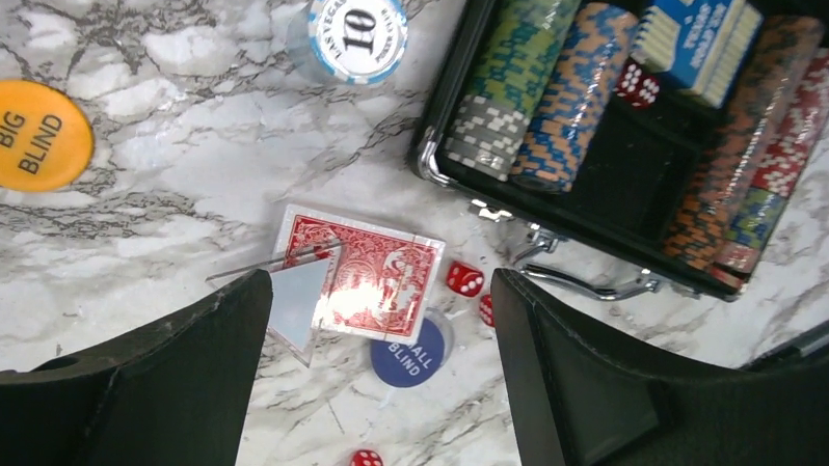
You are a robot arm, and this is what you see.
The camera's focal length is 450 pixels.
Query: Project the fingertip-to-blue button near (409,354) vector onto the approach axis: how long is it? No need to be exact. Reply in plain English.
Result: 37mm.
Query: Would the hand remain short of the blue card box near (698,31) following a 100mm forward move along its axis?
Result: Yes
Query: to reach the orange button near (25,134) do the jaws go right?
Result: No
Query: how far do I still have to push forward to be even with the red cards
No need to be exact. Reply in plain English.
Result: Approximately 60mm.
Query: In the left-right direction, how far is the blue card box from the fingers? No need to be exact. Reply in plain English.
Result: Probably 194mm to the right.
